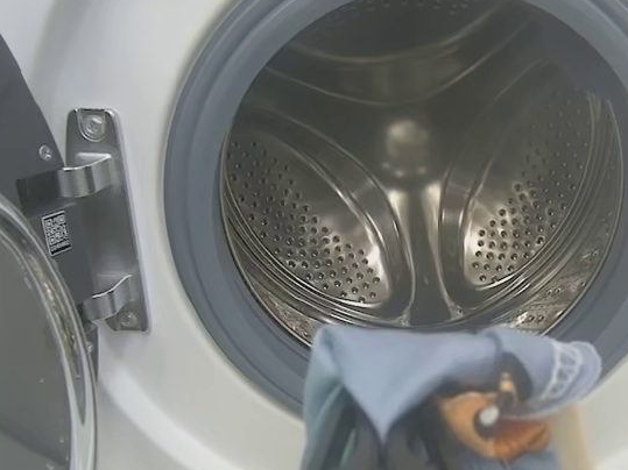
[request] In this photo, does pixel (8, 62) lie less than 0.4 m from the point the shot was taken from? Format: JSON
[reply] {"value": true}
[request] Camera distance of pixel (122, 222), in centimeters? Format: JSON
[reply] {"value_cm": 35.8}
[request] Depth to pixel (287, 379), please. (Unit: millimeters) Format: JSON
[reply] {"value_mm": 393}
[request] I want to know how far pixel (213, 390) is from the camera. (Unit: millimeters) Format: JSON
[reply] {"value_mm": 402}
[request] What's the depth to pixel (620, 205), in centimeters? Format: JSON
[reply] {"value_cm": 35.7}
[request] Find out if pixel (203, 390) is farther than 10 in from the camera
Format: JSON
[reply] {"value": true}
